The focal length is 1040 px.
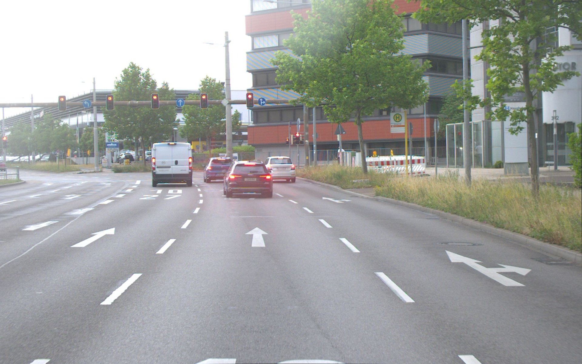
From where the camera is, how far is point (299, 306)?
1123 cm

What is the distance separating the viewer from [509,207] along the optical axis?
935 inches

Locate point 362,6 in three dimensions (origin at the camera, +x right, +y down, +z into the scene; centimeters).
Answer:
(359, -837, 5104)

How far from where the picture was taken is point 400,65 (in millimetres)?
50714

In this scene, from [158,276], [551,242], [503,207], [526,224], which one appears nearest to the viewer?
[158,276]

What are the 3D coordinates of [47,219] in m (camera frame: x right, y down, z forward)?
(-6.14, 1.03, 26.39)

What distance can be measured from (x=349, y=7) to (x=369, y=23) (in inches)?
62.9

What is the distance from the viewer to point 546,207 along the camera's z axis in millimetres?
21332

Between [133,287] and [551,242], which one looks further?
[551,242]

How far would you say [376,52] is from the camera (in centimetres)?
4921

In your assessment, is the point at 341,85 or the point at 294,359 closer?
the point at 294,359

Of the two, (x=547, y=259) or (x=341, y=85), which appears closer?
(x=547, y=259)

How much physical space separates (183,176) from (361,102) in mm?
9881

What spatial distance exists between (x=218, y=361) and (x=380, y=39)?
138ft

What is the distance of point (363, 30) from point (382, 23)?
155cm

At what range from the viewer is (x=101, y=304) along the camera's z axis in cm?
1133

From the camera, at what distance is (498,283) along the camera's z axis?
13.5 m

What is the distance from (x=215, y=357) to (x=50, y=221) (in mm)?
18220

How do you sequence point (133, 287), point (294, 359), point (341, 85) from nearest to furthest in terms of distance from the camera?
point (294, 359) → point (133, 287) → point (341, 85)

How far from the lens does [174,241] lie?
19.8 meters

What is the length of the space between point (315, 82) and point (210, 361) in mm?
43335

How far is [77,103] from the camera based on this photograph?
72.3 meters

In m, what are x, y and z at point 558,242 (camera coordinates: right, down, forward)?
(4.58, 1.08, 17.65)
